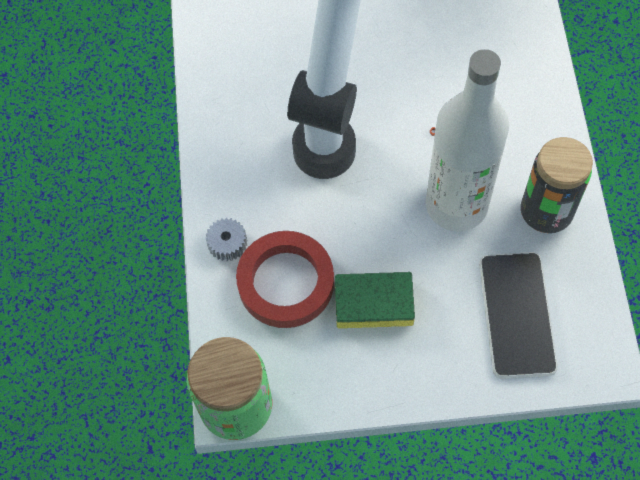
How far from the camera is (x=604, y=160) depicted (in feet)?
7.788

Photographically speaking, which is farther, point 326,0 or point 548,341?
point 548,341

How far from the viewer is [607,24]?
8.267 feet

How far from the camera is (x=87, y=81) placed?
2.491 m

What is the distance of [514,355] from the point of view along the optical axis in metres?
1.229

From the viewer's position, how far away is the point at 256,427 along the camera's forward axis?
1185 mm

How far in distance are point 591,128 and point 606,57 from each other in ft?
0.630

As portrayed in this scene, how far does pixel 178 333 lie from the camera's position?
87.93 inches

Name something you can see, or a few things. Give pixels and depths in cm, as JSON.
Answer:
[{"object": "jar", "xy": [556, 184], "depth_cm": 118.9}, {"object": "sponge", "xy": [374, 300], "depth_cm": 124.0}]

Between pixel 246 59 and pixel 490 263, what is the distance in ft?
1.361

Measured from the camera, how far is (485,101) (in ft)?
3.547

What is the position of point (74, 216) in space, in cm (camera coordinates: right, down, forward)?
(-52.7, -5.0, 235.0)

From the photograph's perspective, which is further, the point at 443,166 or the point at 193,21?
the point at 193,21

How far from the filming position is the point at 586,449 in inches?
83.23

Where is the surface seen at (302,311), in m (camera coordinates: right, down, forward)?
(-0.020, 0.081, 1.240)

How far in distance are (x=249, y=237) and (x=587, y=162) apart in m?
0.401

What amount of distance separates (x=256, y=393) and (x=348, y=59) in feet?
1.238

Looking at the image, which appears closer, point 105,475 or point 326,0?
point 326,0
